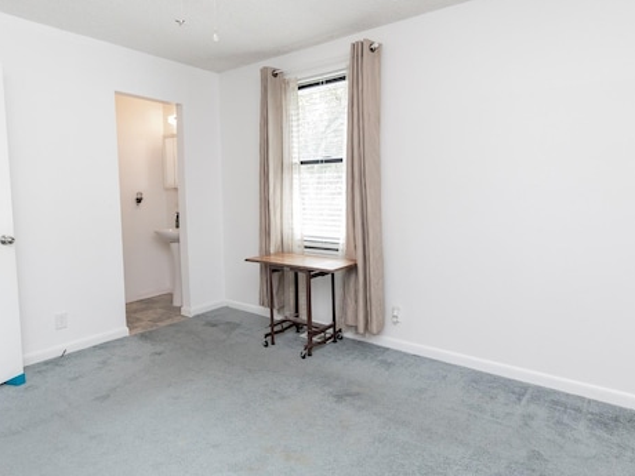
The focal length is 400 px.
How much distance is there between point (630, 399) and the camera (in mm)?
2409

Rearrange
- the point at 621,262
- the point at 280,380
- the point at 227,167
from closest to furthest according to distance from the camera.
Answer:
the point at 621,262 < the point at 280,380 < the point at 227,167

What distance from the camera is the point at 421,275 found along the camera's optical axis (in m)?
3.16

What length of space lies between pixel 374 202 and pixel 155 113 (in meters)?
3.34

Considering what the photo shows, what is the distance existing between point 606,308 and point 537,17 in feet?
6.11

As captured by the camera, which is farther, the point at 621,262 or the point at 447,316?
the point at 447,316

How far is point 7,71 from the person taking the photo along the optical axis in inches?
112

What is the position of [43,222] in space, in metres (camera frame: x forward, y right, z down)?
(3.11, -2.14, -0.12)

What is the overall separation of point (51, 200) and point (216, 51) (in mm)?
1910

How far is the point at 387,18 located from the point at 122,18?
1990mm

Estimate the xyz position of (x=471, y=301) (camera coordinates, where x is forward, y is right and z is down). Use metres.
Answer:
(2.95, 1.11, 0.45)

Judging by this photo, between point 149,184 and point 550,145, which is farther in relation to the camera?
point 149,184

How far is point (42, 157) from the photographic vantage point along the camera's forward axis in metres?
3.07

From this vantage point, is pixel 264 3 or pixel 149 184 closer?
pixel 264 3

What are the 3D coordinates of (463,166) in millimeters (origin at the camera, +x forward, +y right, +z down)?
(2886, 1047, -521)

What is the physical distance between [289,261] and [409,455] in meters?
1.76

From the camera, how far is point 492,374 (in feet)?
9.46

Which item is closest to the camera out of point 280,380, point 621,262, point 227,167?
point 621,262

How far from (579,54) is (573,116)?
370 mm

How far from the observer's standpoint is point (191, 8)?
2.75 metres

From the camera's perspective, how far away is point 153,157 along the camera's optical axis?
5.05m

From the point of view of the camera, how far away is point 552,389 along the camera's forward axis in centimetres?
265

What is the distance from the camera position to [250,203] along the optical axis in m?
4.26
